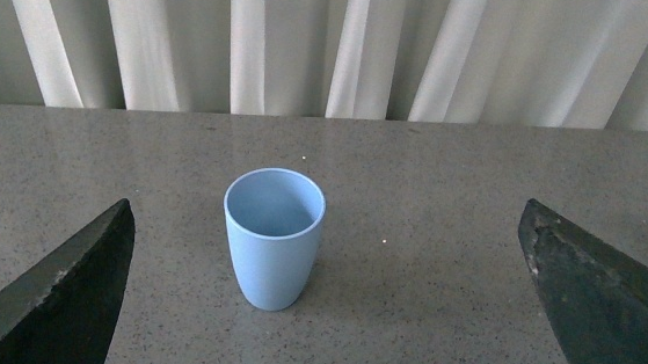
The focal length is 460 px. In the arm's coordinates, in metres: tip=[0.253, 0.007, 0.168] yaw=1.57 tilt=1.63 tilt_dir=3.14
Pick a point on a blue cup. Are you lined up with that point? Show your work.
Blue cup: at (275, 205)
Going straight down, the gripper lands: below the image
Error right in the image ≈ -0.006 m
Error up in the image ≈ 0.244 m
Image right, in the arm's axes = (cos(yaw), sin(yaw)) = (cos(1.57), sin(1.57)) = (0.001, 1.000)
Image up, in the arm's axes = (-sin(yaw), cos(yaw)) = (-1.000, 0.001)
Move = error right * image right + error up * image up = -0.006 * (0.001, 1.000) + 0.244 * (-1.000, 0.001) = (-0.244, -0.006) m
New position = tip + move = (0.253, 0.007) + (-0.244, -0.006) = (0.009, 0.001) m
Length of the move = sqrt((-0.244)^2 + (-0.006)^2) = 0.244 m
Lined up (within 0.02 m)? 0.244 >= 0.02, so no
